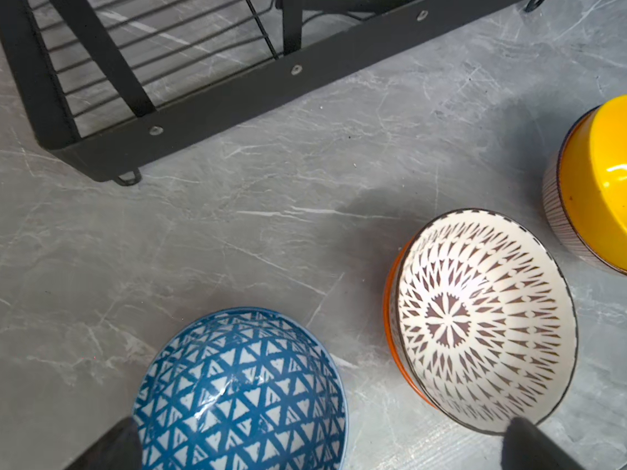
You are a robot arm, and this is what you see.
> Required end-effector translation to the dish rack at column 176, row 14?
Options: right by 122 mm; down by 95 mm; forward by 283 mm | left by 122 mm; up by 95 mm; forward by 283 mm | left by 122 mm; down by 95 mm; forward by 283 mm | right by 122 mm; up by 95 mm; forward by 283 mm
left by 122 mm; up by 95 mm; forward by 283 mm
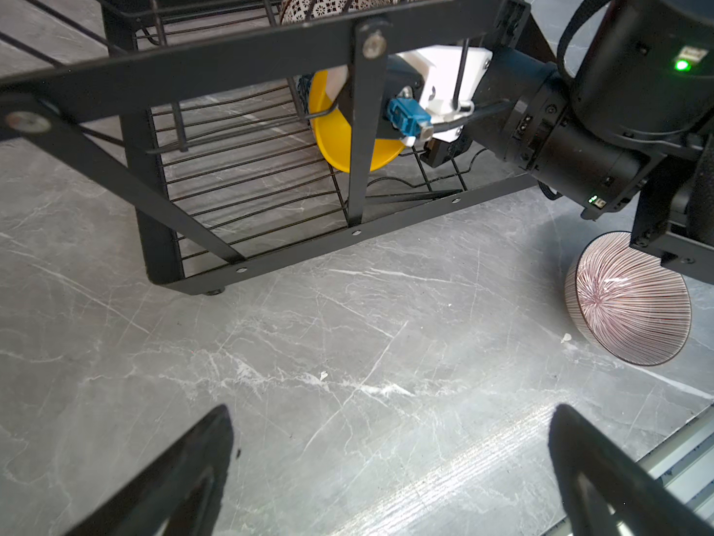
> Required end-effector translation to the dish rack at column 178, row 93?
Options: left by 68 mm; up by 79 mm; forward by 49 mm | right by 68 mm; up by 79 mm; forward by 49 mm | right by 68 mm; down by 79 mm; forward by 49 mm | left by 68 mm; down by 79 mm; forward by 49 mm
left by 68 mm; up by 79 mm; forward by 49 mm
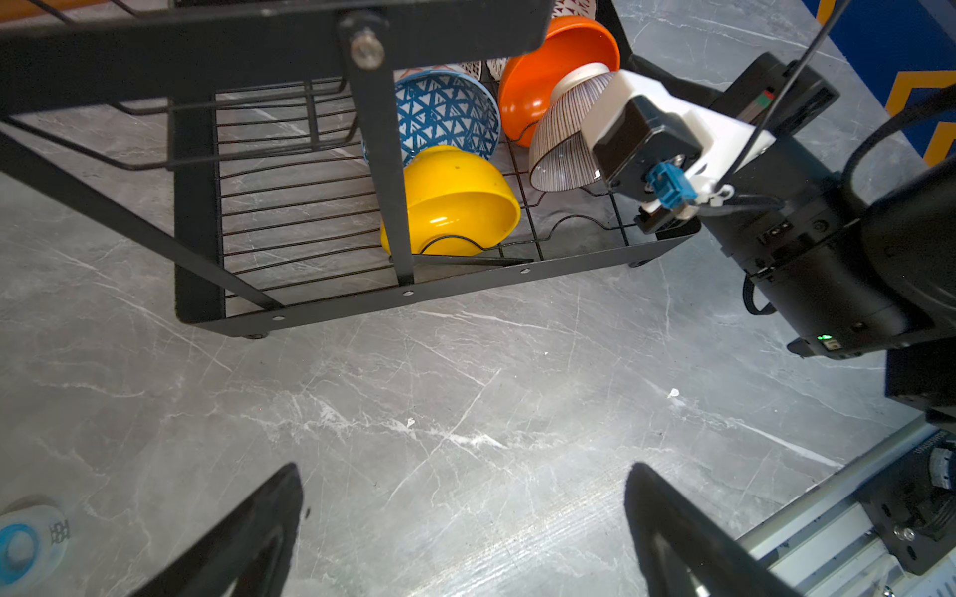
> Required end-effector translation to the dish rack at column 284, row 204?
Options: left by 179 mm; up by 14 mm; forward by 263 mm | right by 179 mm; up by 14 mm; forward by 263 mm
left by 179 mm; up by 14 mm; forward by 263 mm
